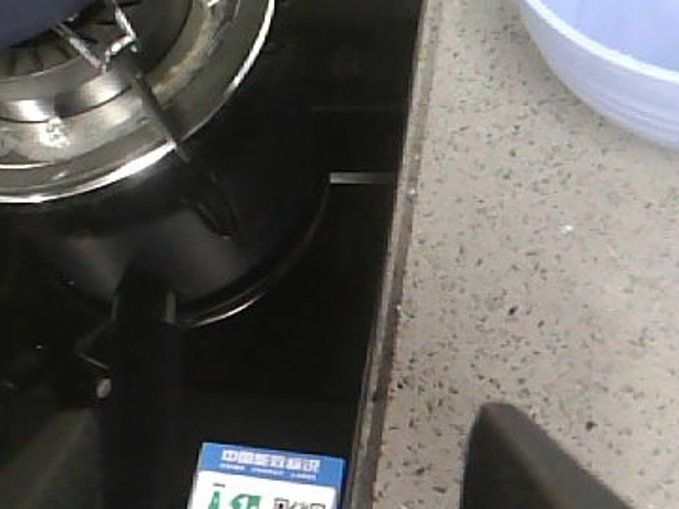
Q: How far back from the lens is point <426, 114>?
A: about 343 mm
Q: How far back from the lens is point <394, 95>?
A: about 345 mm
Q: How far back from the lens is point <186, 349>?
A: about 310 mm
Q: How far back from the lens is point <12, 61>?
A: about 349 mm
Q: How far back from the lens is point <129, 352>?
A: about 314 mm
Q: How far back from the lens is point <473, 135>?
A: about 334 mm
